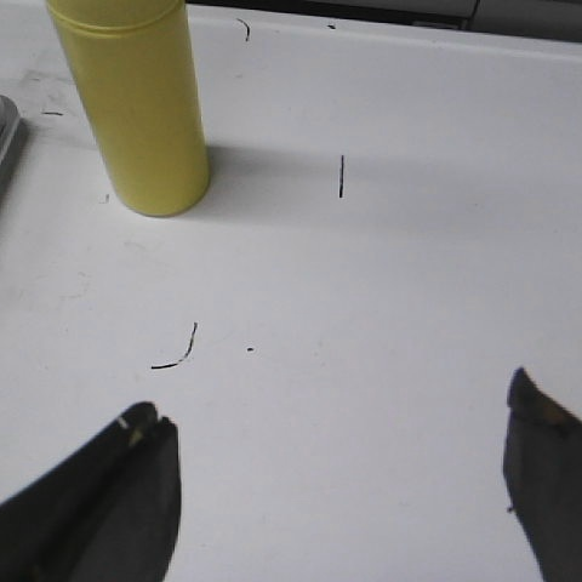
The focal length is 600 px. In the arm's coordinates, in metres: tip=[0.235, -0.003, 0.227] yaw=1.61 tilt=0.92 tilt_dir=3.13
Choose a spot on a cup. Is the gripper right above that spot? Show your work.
Cup: pixel (126, 47)
Spot straight below the gripper: (316, 570)
Offset right in the picture ~ -0.088 m
Offset up in the picture ~ 0.201 m
Picture right, in the arm's axes = (cos(yaw), sin(yaw)) = (cos(1.61), sin(1.61)) = (-0.039, 0.999)
Picture up, in the arm's axes = (-sin(yaw), cos(yaw)) = (-0.999, -0.039)
Move = offset right * picture right + offset up * picture up = -0.088 * (-0.039, 0.999) + 0.201 * (-0.999, -0.039) = (-0.197, -0.096) m
New position = tip + move = (0.235, -0.003) + (-0.197, -0.096) = (0.038, -0.099) m
Length of the move = sqrt((-0.197)**2 + (-0.096)**2) = 0.219 m
Lined up (within 0.02 m)? 0.219 >= 0.02, so no
